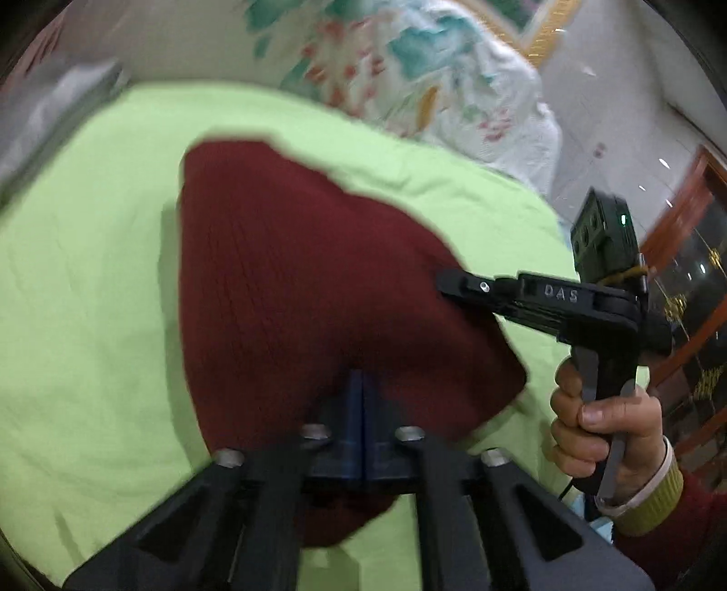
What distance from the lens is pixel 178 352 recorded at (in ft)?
0.47

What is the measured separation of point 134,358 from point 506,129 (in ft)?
3.12

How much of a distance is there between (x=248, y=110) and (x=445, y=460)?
1.584ft

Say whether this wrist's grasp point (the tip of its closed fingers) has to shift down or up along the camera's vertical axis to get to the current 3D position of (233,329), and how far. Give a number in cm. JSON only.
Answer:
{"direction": "up", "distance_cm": 2.5}

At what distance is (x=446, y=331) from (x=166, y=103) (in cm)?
48.0

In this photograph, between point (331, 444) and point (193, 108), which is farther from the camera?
point (193, 108)

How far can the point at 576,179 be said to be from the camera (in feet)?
3.74

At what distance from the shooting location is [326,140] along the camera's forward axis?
15.22 inches

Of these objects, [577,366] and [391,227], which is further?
[391,227]

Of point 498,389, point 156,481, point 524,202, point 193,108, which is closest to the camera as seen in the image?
point 156,481

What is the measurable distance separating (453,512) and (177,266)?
21.5 cm

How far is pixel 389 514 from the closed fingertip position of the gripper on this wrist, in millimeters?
93

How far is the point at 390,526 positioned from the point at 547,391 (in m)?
0.24

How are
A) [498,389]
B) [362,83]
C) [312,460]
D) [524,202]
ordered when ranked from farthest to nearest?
[524,202]
[362,83]
[498,389]
[312,460]

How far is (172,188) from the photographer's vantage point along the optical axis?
215 mm

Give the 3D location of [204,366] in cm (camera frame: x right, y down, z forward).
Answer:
(-7.1, 2.7, 11.5)

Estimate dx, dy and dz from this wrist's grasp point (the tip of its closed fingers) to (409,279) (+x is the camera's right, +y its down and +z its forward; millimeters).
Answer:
(34, -52, 44)

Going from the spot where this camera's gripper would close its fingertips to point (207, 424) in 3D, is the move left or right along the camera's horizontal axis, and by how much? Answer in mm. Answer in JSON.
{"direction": "left", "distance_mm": 68}

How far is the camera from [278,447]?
0.236 feet

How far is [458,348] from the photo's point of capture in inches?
6.74

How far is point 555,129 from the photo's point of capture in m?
0.68

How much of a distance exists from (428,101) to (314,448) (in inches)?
27.44

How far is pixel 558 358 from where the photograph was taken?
0.29m

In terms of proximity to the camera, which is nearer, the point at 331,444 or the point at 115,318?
the point at 331,444

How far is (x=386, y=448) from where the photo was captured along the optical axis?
7.5 cm

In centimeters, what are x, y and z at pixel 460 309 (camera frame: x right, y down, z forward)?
(7.5, 0.1, 19.2)

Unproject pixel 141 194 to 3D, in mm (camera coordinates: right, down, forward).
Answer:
(-204, -107, 193)
